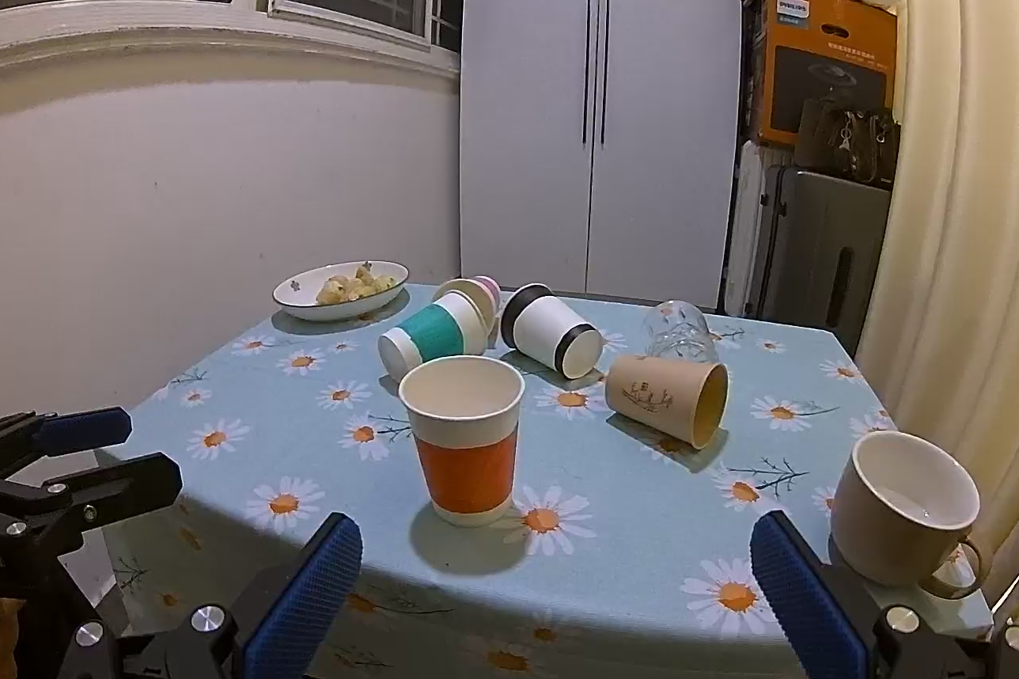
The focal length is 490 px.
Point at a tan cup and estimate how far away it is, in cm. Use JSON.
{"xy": [675, 396], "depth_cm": 35.7}
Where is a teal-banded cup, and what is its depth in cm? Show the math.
Position in the image: (441, 328)
Edge pixels: (379, 351), (482, 316)
Apparent size = sqrt((482 - 379)^2 + (351 - 316)^2) = 109 px
Physical size: about 10.6 cm
Depth = focal length * physical size / apparent size = 490 * 10.6 / 109 = 47.7 cm
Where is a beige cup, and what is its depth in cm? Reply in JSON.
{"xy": [903, 517], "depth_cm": 20.7}
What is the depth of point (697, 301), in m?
1.758
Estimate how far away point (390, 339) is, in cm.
43.1
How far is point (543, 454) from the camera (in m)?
0.372
